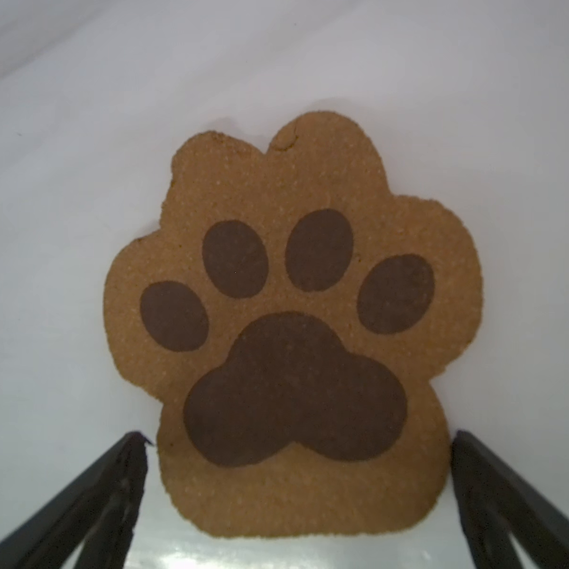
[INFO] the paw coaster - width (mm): 118
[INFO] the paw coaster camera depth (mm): 98
